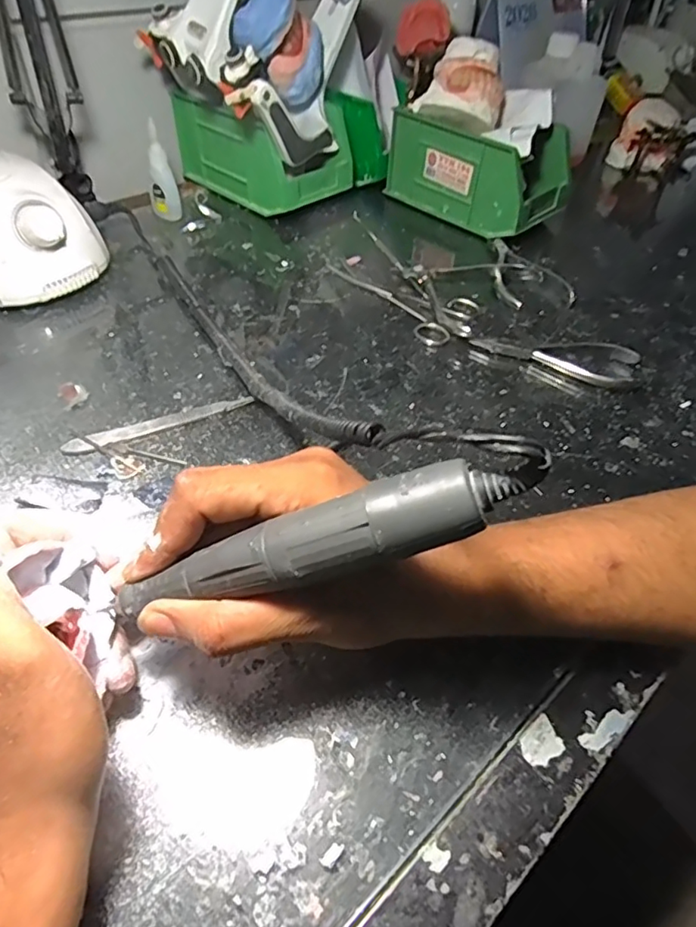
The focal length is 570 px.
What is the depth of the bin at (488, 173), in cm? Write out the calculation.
Edge pixels: (387, 170), (570, 189)
True size ≈ 19.2 cm
Size in pixels = √((570 − 387)² + (189 − 170)²) = 184 px
Distance from the camera = focal length × true size / size in pixels = 570 × 19.2 / 184 = 59.5 cm
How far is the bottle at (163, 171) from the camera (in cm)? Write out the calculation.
Edge pixels: (148, 118), (172, 221)
True size ≈ 10.1 cm
Size in pixels = √((172 − 148)² + (221 − 118)²) = 106 px
Distance from the camera = focal length × true size / size in pixels = 570 × 10.1 / 106 = 54.3 cm
